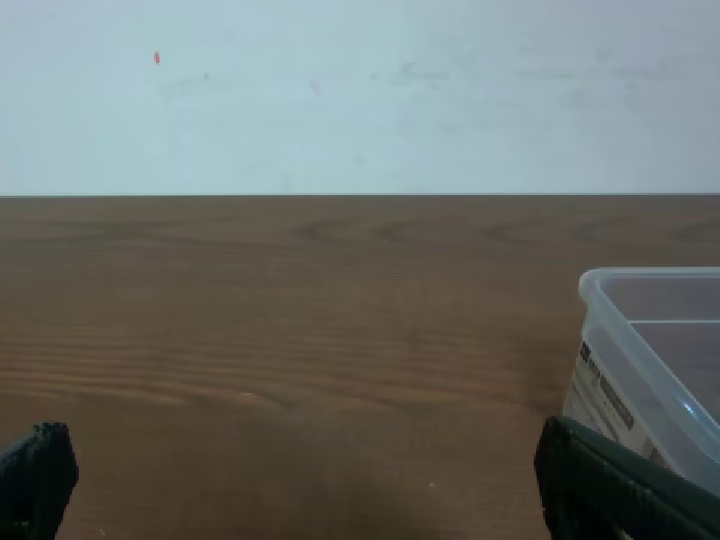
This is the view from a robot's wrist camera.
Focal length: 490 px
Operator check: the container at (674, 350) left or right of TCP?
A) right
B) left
A)
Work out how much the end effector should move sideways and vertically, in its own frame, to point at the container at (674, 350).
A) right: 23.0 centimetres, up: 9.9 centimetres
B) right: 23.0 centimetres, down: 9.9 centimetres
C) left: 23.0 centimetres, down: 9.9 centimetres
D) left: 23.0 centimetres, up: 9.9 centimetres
B)
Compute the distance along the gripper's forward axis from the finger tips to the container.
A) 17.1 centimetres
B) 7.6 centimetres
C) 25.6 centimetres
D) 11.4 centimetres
A)
